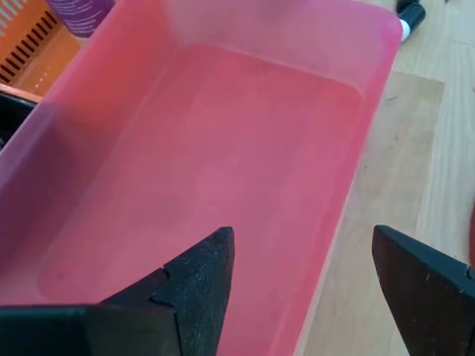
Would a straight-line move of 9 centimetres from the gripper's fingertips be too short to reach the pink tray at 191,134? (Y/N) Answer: Y
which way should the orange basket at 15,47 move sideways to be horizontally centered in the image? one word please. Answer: right
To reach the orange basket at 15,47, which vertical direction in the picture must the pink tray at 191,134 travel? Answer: up
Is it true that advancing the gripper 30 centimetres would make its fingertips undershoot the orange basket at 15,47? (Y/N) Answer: N
